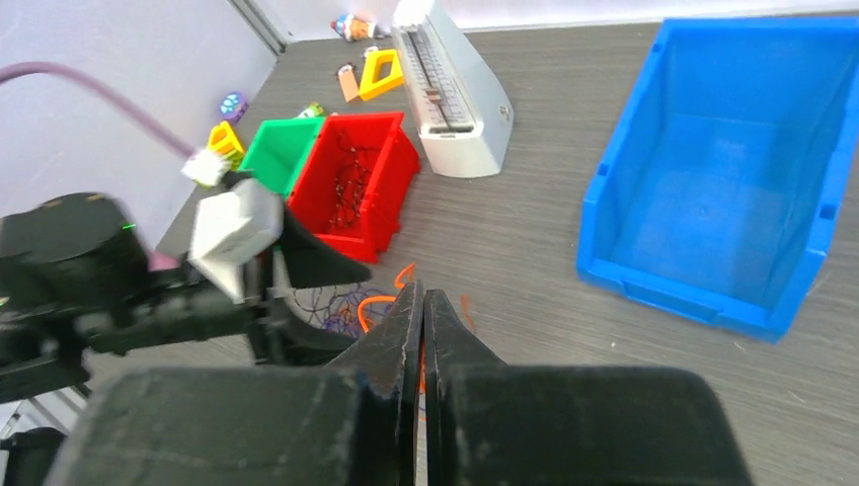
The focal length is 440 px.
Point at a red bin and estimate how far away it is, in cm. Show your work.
Position in the image: (356, 157)
Edge pixels: (310, 153), (403, 198)
Size in the image = √((403 − 310)² + (198 − 153)²) = 103 px
True size ≈ 13.4 cm
Distance = focal length × true size / size in the image = 440 × 13.4 / 103 = 57.2 cm
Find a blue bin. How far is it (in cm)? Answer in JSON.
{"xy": [714, 196], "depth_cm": 41.3}
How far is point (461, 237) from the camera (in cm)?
50.8
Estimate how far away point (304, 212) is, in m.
0.556
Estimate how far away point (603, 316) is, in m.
0.406
